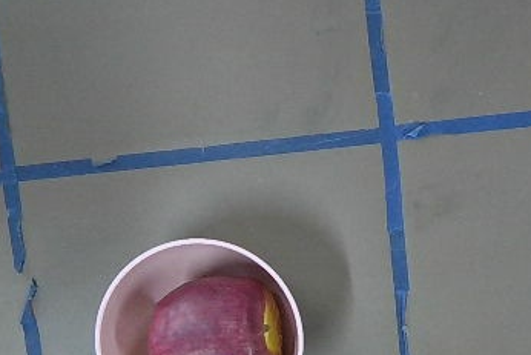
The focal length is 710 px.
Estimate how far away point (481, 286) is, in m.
0.458
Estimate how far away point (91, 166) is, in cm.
45.3
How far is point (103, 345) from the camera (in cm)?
41.0
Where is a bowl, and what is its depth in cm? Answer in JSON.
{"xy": [180, 262], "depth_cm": 44.2}
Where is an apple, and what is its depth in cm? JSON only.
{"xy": [214, 335], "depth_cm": 39.7}
